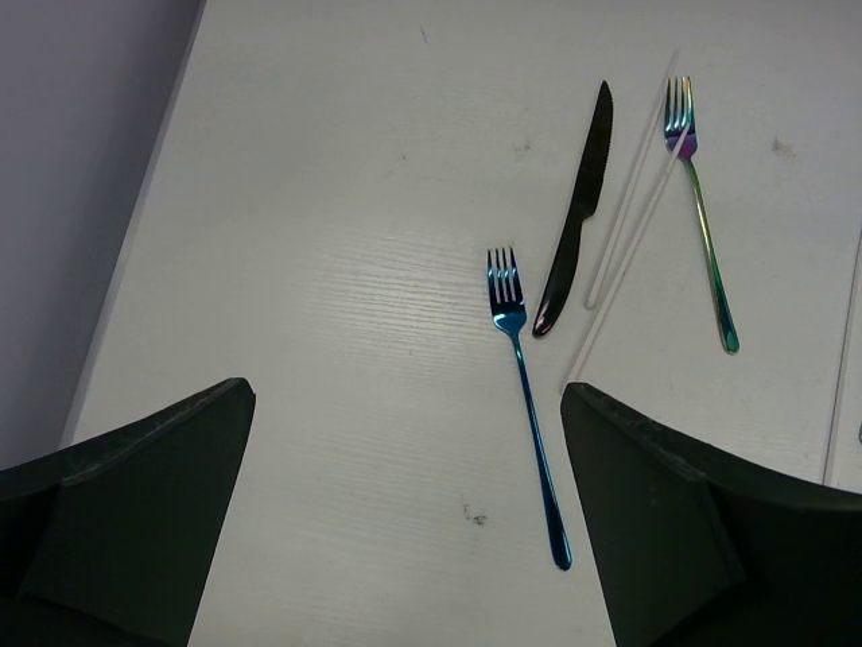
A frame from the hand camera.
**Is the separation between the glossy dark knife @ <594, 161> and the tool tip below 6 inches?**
No

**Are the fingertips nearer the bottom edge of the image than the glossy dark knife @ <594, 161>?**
Yes

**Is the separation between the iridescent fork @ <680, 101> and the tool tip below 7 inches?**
No

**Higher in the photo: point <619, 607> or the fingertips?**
The fingertips

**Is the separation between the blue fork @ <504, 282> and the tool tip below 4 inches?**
No

